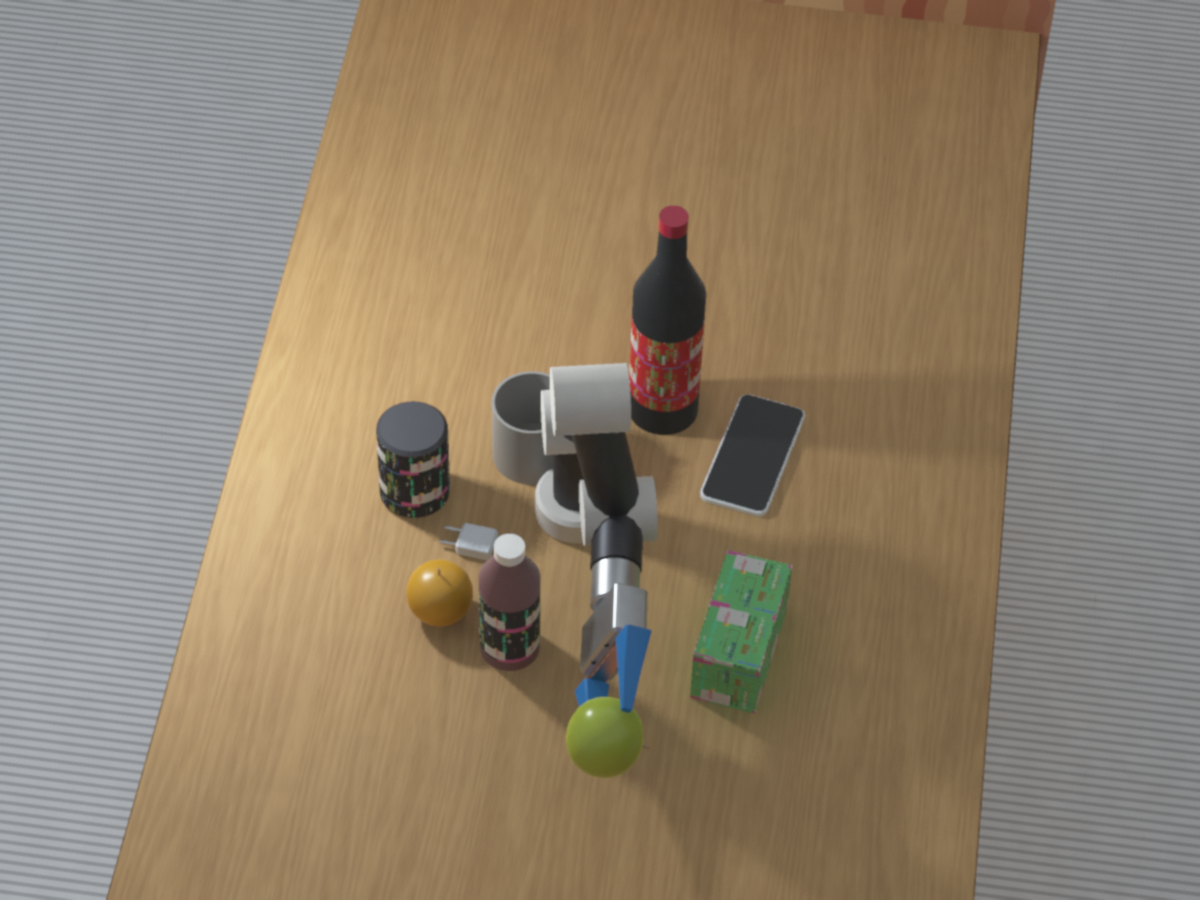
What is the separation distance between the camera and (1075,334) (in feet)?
14.136

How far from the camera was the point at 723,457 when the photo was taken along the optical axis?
3260mm

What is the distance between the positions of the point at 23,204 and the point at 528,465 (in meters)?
1.473

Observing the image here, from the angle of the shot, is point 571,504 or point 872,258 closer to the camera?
point 571,504

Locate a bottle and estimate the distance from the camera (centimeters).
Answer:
[667, 333], 316.0 centimeters

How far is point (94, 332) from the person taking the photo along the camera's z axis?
427.5cm

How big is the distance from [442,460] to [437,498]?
5.5cm

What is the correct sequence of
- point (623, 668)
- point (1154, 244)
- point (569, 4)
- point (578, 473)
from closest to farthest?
point (623, 668), point (578, 473), point (569, 4), point (1154, 244)

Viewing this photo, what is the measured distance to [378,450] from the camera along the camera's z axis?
3.156 meters

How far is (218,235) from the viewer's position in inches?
173.04

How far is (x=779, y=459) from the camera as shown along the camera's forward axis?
128.35 inches

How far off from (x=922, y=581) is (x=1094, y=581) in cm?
92.2

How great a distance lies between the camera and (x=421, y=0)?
12.165 feet

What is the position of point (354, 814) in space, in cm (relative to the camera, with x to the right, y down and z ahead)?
(-23.8, 35.4, 298.1)

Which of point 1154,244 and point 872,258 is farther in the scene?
point 1154,244

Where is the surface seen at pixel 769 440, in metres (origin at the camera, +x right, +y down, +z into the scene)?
(0.181, -0.010, 3.276)

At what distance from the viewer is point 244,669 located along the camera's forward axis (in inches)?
121.51

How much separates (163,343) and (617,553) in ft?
4.710
